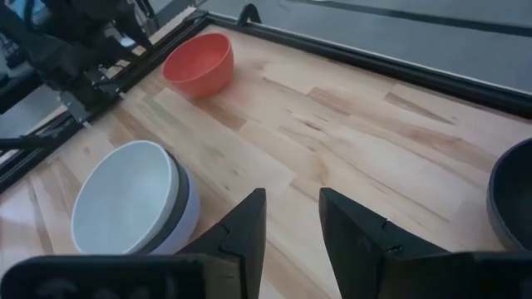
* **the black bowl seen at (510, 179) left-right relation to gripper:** Right
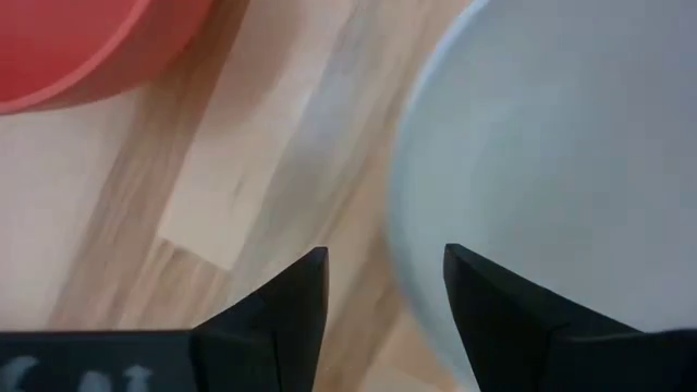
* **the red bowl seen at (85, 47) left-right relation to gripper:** Left
